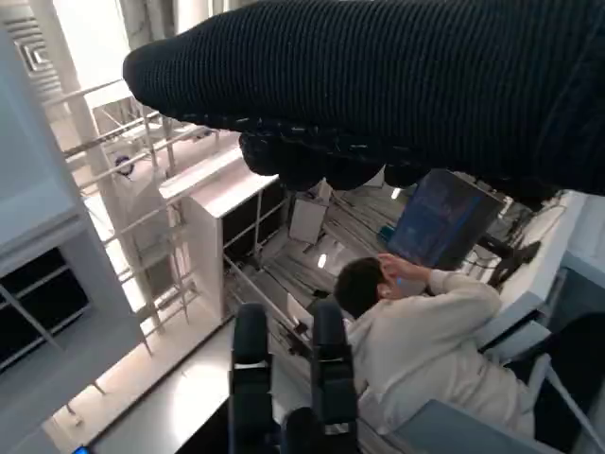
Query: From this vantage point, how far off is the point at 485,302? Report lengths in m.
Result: I'd say 0.93 m.
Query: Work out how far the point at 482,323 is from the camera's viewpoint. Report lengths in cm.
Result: Somewhere near 94 cm.
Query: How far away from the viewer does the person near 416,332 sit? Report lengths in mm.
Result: Approximately 955 mm.
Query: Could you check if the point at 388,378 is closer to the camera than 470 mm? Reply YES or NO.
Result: NO.
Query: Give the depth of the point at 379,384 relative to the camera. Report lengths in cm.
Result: 100 cm, roughly.
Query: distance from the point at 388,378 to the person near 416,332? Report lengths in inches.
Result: Just about 6 in.
